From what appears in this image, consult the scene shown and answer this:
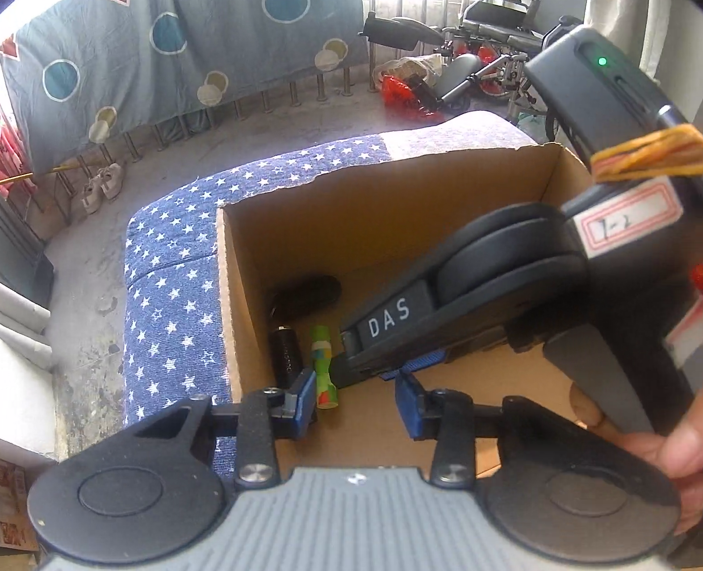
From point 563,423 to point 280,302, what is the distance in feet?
0.852

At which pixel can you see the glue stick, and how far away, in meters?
(325, 372), 0.250 meters

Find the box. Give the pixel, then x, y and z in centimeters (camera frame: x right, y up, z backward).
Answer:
(396, 225), at (4.0, 5.5, -29.8)

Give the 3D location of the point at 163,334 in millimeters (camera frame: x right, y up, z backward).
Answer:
(-187, -47, -292)

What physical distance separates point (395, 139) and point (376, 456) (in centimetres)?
42.8

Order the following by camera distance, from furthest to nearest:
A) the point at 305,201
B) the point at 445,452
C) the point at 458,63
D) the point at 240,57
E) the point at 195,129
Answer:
the point at 195,129 → the point at 240,57 → the point at 458,63 → the point at 305,201 → the point at 445,452

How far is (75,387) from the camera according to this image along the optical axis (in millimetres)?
769

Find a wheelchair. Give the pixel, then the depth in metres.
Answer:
(503, 33), 0.967 metres

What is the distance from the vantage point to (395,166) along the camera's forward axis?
0.246 metres

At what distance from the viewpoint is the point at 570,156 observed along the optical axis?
0.250 meters

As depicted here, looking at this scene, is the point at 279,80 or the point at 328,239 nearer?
the point at 328,239

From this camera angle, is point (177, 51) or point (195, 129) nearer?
point (177, 51)

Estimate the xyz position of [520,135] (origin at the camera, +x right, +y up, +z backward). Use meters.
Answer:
(0.297, 0.270, -0.496)

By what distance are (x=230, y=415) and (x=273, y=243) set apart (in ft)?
0.647

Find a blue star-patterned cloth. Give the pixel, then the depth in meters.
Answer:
(174, 297), 0.317 meters

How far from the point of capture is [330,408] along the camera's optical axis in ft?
0.804

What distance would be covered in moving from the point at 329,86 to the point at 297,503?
1976mm

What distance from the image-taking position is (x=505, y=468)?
0.189ft

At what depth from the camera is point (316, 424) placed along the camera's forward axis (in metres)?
0.240

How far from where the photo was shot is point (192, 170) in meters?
1.346

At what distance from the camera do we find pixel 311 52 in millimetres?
1386
